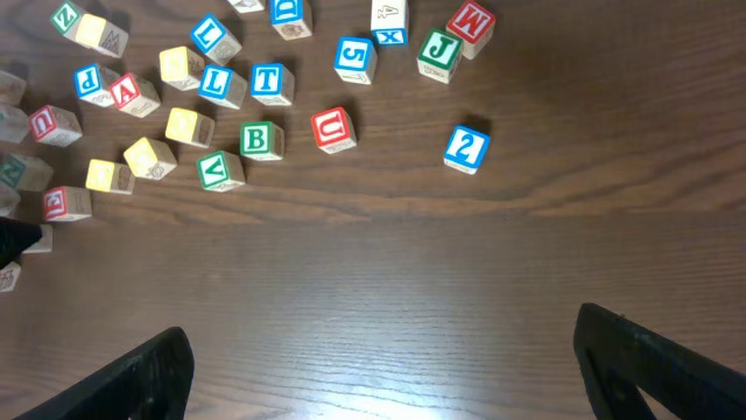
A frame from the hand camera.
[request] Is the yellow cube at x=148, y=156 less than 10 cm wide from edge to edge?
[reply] yep
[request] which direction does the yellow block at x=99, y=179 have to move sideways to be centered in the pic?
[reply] right
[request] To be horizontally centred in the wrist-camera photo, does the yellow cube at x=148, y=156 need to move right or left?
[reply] right
